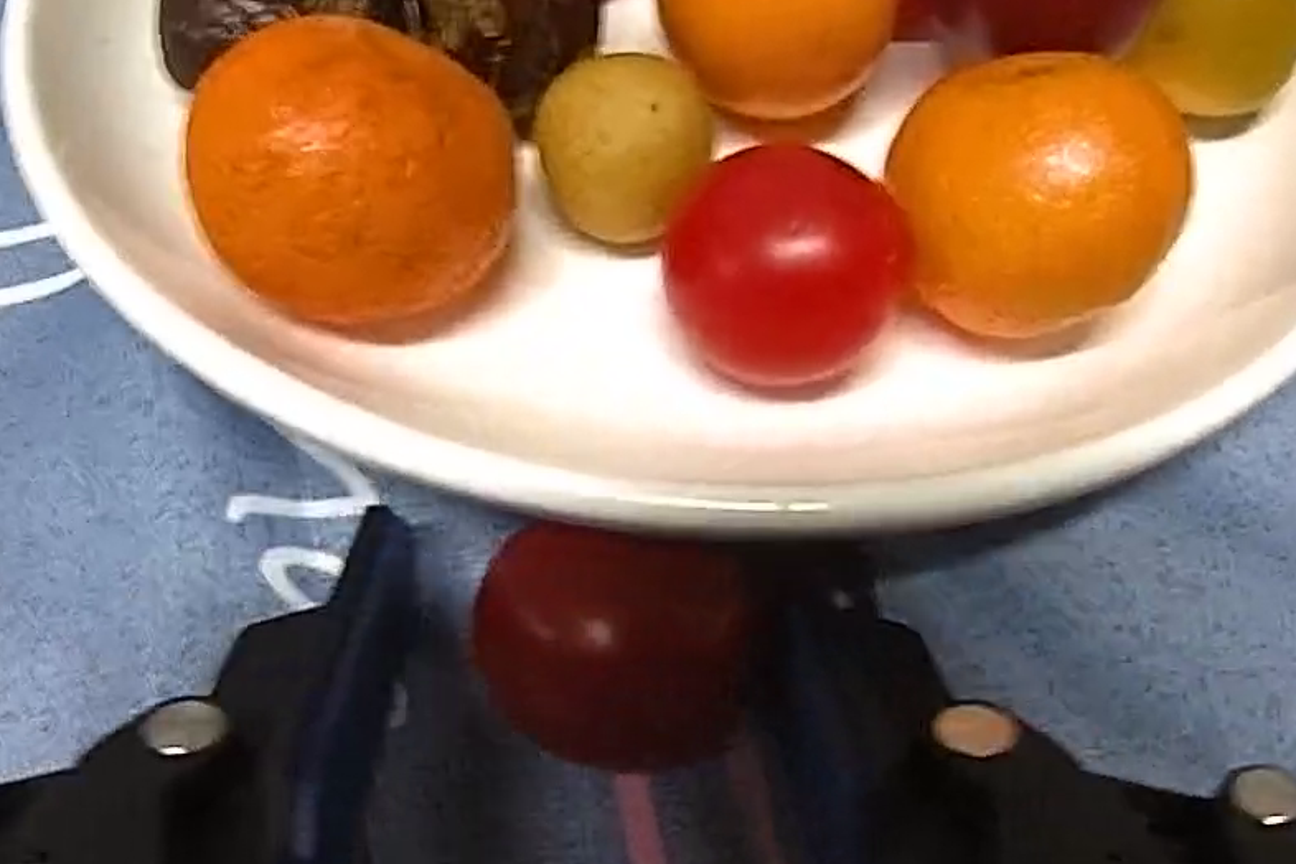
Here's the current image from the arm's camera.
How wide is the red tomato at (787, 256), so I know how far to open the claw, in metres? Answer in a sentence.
The real width of the red tomato at (787, 256) is roughly 0.028 m.
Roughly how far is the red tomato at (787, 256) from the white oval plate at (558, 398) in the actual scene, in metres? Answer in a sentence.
Taking depth into account, the red tomato at (787, 256) and the white oval plate at (558, 398) are 0.036 m apart.
